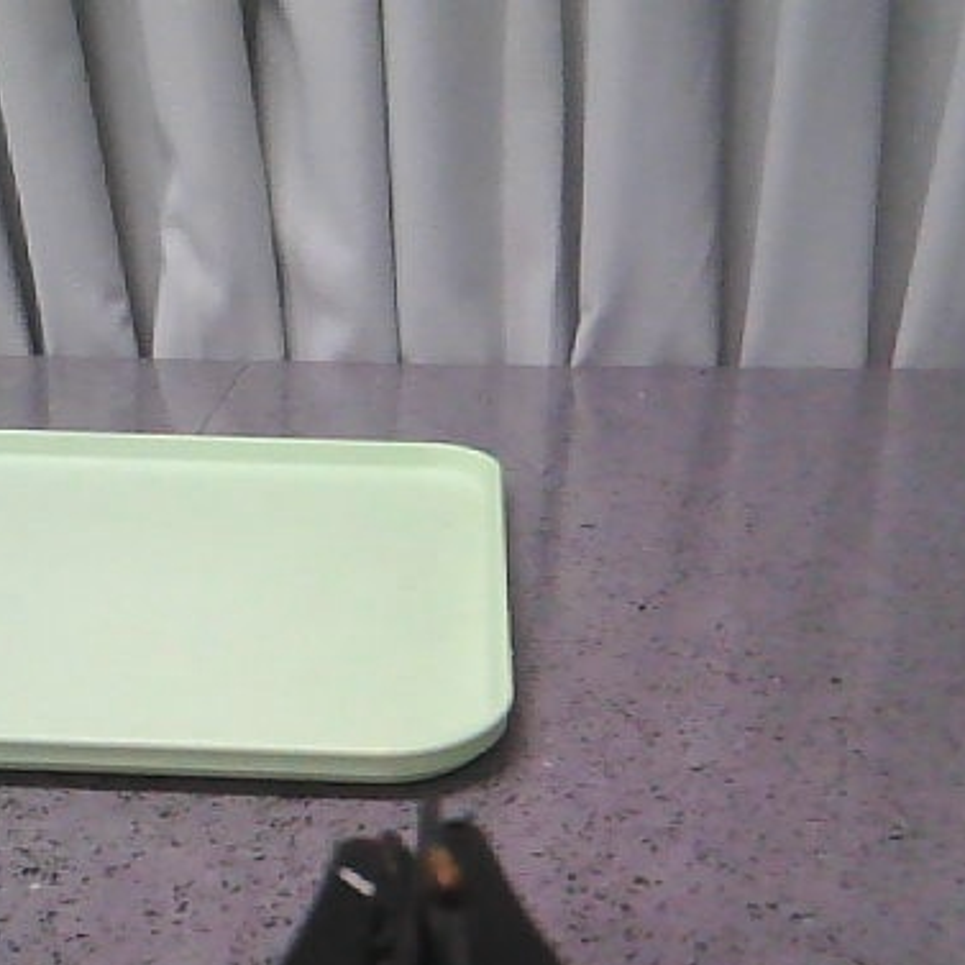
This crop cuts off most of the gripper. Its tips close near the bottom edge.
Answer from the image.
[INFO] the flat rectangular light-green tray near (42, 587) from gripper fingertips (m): 0.33
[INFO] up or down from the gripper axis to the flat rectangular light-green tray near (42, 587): down
